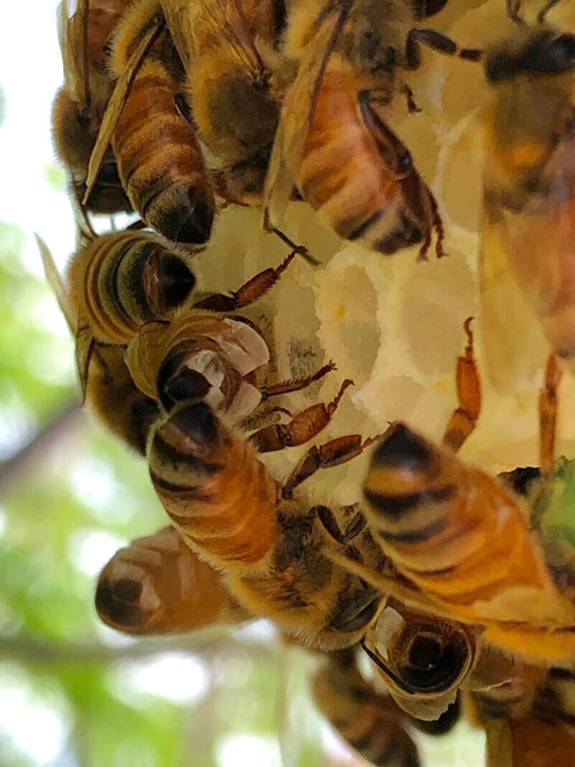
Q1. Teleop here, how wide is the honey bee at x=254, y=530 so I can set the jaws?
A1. Measured across, the honey bee at x=254, y=530 comes to 0.4 centimetres.

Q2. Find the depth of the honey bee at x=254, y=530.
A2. The depth of the honey bee at x=254, y=530 is 6.8 centimetres.

